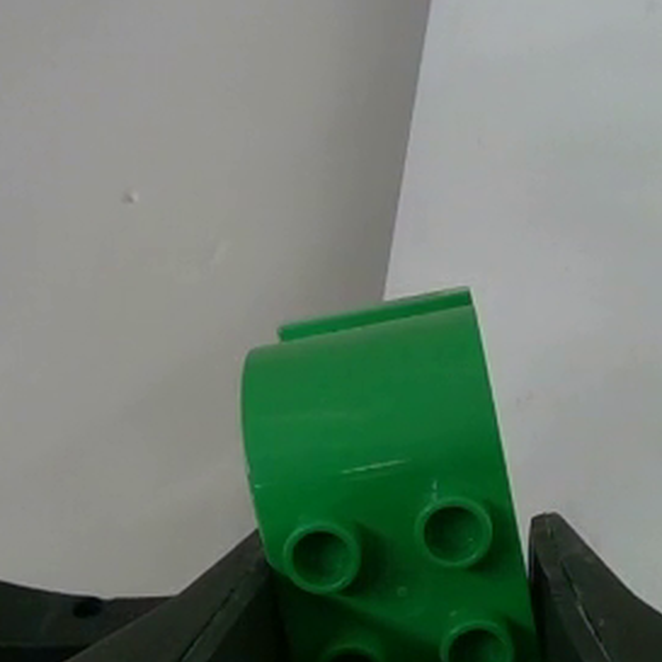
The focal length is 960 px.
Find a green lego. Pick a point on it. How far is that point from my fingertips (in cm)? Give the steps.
Where the fingertips would meet: pixel (419, 533), depth ≈ 14.9 cm
Green lego: pixel (381, 493), depth ≈ 12.0 cm
Ahead = object depth - fingertip depth = 12.0 - 14.9 = -2.9 cm
Right of the fingertips ≈ -0.4 cm
Down from the fingertips ≈ -0.9 cm
Straight-line distance = √(ahead² + right² + down²) = √((-2.9)² + (-0.4)² + (-0.9)²) = 3.1 cm
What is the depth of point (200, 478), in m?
0.70
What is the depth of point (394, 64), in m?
0.70
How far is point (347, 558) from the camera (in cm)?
11.9
